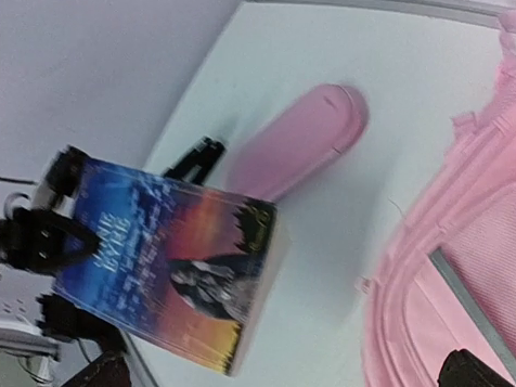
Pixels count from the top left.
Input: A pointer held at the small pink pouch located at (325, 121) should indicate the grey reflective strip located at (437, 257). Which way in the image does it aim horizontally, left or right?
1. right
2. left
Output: 1
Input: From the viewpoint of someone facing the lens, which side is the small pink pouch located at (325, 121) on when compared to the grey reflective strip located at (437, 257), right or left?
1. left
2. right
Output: 2
